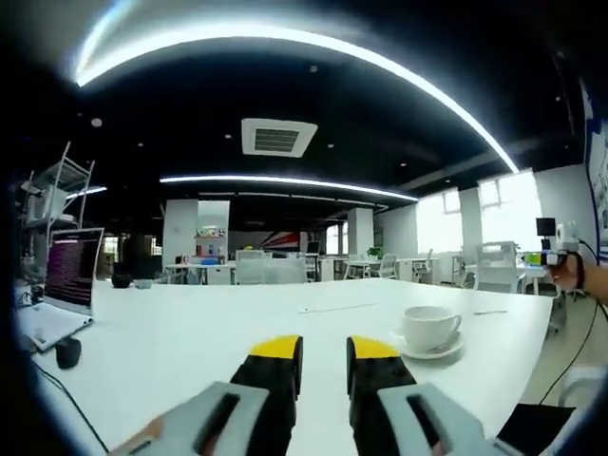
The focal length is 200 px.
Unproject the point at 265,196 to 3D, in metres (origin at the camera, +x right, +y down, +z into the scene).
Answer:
(-1.506, -1.417, 5.394)

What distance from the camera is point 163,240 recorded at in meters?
4.267

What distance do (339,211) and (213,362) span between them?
20.069 feet

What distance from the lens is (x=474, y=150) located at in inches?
98.07

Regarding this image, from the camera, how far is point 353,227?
6066 mm

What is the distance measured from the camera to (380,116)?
2116 millimetres

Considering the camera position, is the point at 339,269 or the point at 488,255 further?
the point at 339,269

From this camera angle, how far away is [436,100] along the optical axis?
1.543 meters

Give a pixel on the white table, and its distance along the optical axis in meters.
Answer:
(190, 332), 0.365 meters

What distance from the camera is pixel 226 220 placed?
3.907 meters

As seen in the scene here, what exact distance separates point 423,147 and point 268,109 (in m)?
2.512

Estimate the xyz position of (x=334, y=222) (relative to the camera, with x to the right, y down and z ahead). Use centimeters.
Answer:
(48.5, -72.2, 608.5)

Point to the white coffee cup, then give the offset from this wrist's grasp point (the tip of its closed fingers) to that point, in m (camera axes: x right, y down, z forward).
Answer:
(431,326), offset (0.180, 0.075, 0.137)

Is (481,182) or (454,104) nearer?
(454,104)

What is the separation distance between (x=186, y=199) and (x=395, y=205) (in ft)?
20.854

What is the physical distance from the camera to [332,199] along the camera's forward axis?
18.597 feet

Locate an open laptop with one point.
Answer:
(71,271)

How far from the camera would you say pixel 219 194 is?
484.5 cm

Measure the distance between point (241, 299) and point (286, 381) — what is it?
2.424 feet

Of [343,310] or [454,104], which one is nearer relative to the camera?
[343,310]
